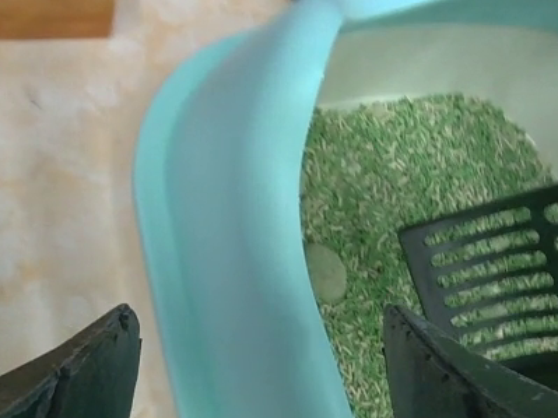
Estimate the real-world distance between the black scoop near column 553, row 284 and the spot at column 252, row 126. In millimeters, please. They're about 163 millimeters apart.
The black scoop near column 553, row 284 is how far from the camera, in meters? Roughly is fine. 0.25 meters, roughly.
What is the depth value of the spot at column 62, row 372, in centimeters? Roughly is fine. Maybe 9 centimeters.
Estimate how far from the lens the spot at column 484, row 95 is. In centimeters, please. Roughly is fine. Maybe 40 centimeters.
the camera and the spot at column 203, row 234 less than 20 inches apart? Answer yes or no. yes
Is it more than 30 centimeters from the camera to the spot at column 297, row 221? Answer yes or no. no
